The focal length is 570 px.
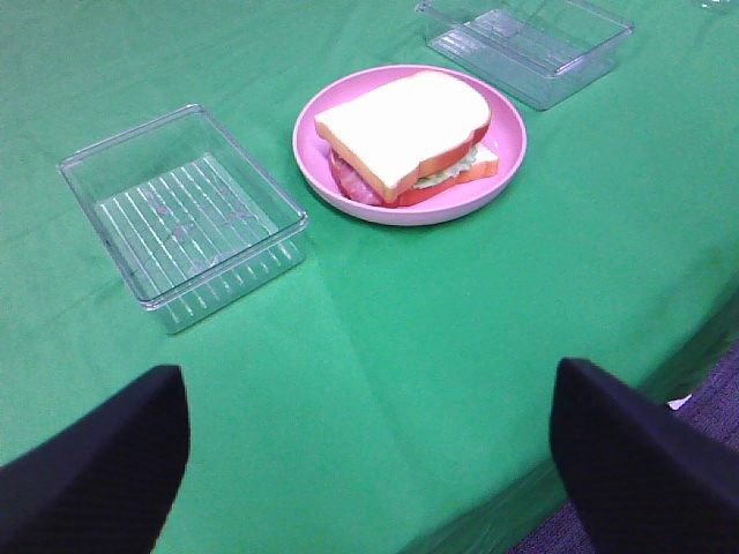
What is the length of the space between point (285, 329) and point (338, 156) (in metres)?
0.169

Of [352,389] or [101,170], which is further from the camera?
[101,170]

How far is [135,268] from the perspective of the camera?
0.465 m

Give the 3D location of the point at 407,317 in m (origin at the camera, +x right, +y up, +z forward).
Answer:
(0.030, -0.050, 0.426)

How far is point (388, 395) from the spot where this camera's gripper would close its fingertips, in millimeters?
274

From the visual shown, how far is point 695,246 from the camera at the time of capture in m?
0.462

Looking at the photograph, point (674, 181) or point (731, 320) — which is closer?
point (731, 320)

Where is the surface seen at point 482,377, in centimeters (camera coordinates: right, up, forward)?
(7.9, -8.7, 39.2)

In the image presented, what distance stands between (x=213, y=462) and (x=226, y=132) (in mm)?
276

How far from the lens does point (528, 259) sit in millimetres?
458

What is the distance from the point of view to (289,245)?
438 millimetres

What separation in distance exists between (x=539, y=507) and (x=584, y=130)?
0.349 m

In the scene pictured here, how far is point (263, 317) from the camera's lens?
1.411 feet

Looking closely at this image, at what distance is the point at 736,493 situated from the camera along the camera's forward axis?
0.234 feet

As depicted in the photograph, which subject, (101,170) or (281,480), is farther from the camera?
(101,170)

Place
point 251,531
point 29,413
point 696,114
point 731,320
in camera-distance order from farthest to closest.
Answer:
point 696,114 > point 731,320 > point 29,413 > point 251,531

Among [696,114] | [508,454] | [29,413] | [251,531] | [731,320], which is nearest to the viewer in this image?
[251,531]

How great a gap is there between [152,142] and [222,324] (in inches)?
7.79

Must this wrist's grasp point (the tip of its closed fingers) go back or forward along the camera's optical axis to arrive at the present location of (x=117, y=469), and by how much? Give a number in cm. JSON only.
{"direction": "back", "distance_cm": 3.1}

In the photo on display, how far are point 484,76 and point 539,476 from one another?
1.373 ft

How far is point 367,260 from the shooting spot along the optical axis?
463 millimetres

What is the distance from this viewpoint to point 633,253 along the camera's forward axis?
1.504 feet

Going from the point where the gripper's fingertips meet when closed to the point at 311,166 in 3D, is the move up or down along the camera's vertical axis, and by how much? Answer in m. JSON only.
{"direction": "up", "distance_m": 0.108}

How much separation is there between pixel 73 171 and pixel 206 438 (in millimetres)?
264

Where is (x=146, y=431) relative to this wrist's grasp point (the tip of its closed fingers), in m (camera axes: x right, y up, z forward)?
(-0.038, 0.001, -0.022)

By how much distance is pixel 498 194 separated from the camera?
0.485 meters

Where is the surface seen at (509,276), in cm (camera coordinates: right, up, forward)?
(11.2, -1.9, 44.8)
